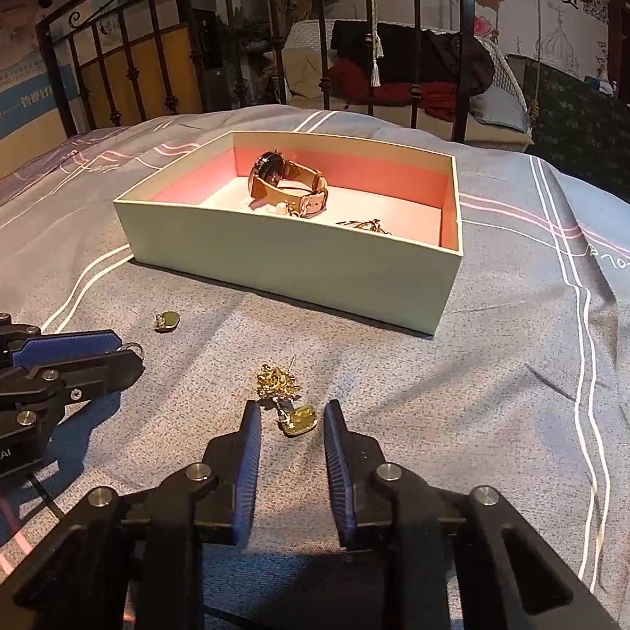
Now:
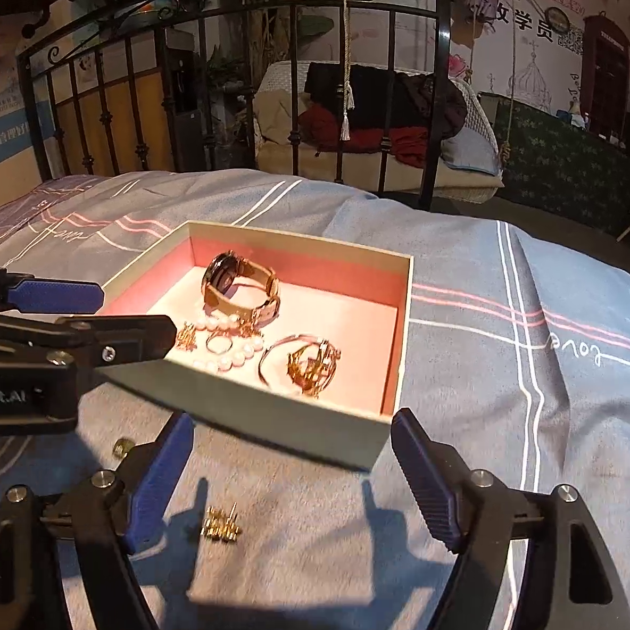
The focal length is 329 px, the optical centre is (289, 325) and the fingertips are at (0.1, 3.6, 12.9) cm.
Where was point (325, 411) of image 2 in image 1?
[386, 242]
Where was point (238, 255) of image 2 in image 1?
[284, 156]
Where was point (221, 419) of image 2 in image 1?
[273, 288]
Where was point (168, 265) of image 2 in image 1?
[212, 171]
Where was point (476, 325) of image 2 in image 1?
[518, 229]
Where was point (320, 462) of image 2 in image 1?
[380, 326]
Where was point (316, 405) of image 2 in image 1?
[376, 236]
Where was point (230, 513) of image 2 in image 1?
[287, 371]
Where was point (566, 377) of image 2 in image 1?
[609, 279]
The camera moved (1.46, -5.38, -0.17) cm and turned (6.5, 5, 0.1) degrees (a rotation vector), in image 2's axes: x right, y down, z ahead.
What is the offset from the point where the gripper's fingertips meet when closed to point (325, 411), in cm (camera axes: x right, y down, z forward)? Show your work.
In image 1: (386, 242)
Lens distortion: small
Corrected for the turn = (386, 242) rotated by (-6.5, -5, -0.1) degrees = (354, 282)
Shift in y = 282 - 411 = -129 px
Pixels from centre = 282 - 325 = -43 px
Depth = (focal length · move down - pixels from centre · move ahead) / shift = (329 · (-5.38) - (-43) · (-0.17)) / (-129) = (-1770.02 - 7.31) / (-129) = -1777.33 / (-129) = 13.8 cm
Right of the camera = (x - centre x) · depth / focal length = (325 - 289) · 13.8 / 329 = 1.5 cm
Down from the camera = (y - centre y) · depth / focal length = (411 - 325) · 13.8 / 329 = 3.6 cm
Offset = (right, down, depth) - fingertips = (1.5, 3.6, 13.8) - (0.1, 3.6, 12.9) = (1.4, 0.0, 0.9) cm
Would closing now pinch that exact spot? maybe
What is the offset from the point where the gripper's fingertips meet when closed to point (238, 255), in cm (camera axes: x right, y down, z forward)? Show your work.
In image 1: (284, 156)
Lens distortion: too large to triangulate
Depth ≈ 28.1 cm
Right of the camera ≈ -4.5 cm
Down from the camera ≈ -6.2 cm
Offset = (right, down, depth) - fingertips = (-4.5, -6.2, 28.1) - (0.1, 3.6, 12.9) = (-4.6, -9.8, 15.2) cm
Would closing now pinch that exact spot? no
